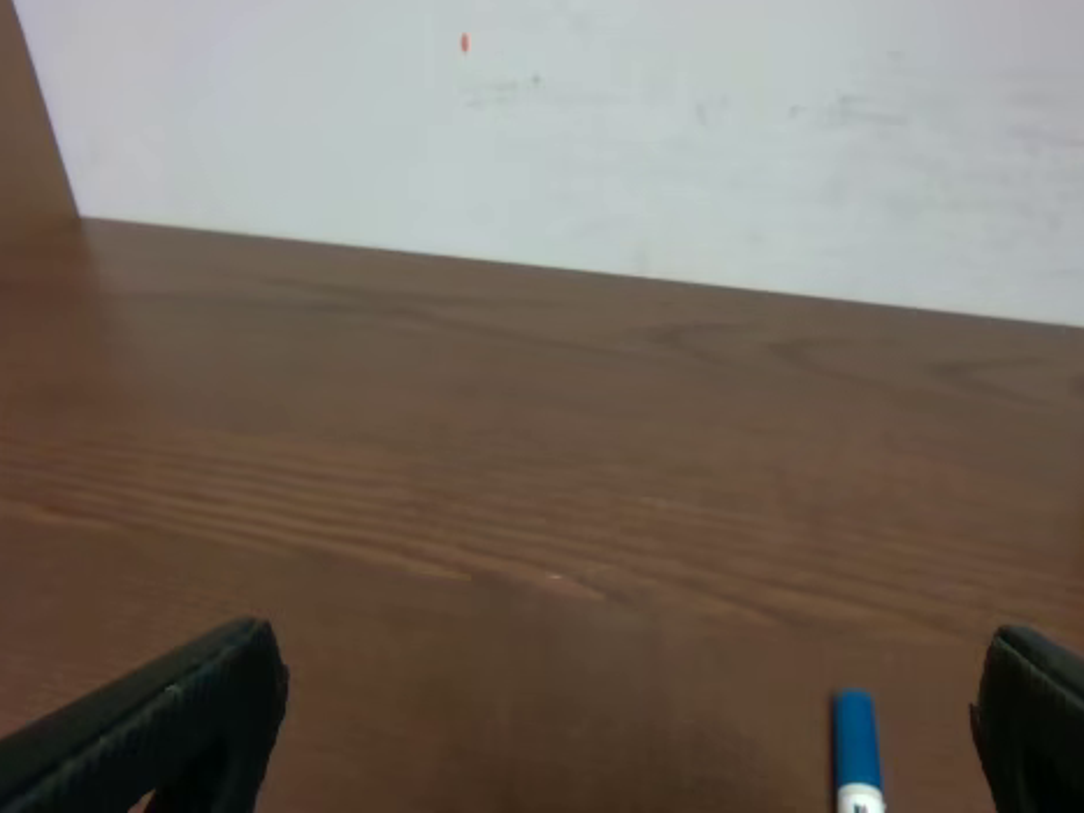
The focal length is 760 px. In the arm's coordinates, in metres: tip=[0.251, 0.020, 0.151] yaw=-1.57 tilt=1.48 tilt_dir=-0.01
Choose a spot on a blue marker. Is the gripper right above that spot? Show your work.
Blue marker: at (855, 723)
Spot straight below the gripper: below the image
Offset right in the image: about 0.095 m
Offset up in the image: about 0.105 m
Image right, in the arm's axes = (cos(yaw), sin(yaw)) = (cos(-1.57), sin(-1.57)) = (0.001, -1.000)
Image up, in the arm's axes = (-sin(yaw), cos(yaw)) = (1.000, 0.001)
Move = offset right * image right + offset up * image up = 0.095 * (0.001, -1.000) + 0.105 * (1.000, 0.001) = (0.105, -0.095) m
New position = tip + move = (0.251, 0.020) + (0.105, -0.095) = (0.356, -0.075) m
Length of the move = sqrt(0.105^2 + (-0.095)^2) = 0.142 m
Lined up (within 0.02 m)? 0.142 >= 0.02, so no
